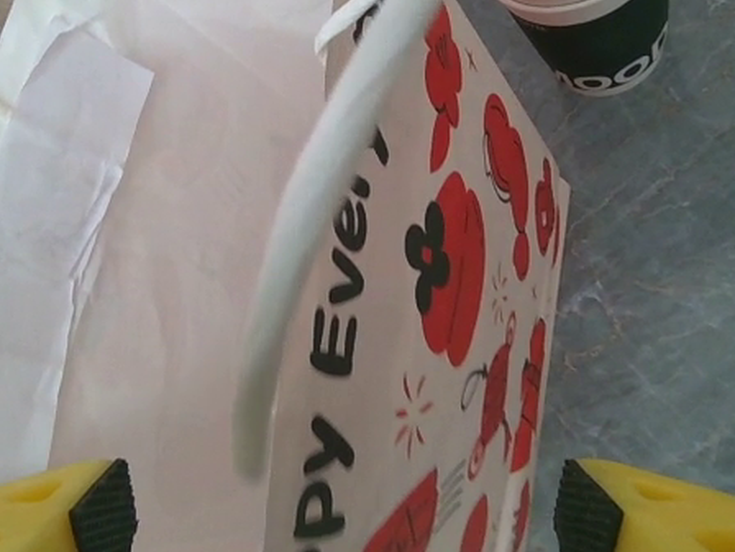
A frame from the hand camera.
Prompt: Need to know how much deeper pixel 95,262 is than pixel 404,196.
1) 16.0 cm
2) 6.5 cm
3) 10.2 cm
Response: 2) 6.5 cm

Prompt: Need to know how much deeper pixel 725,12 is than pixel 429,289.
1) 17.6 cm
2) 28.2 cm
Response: 1) 17.6 cm

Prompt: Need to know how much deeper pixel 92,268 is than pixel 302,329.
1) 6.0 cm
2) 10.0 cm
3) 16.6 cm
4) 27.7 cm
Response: 2) 10.0 cm

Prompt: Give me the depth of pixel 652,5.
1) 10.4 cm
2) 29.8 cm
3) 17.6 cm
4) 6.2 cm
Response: 2) 29.8 cm

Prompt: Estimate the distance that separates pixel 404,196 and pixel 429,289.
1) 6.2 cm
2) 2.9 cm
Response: 2) 2.9 cm

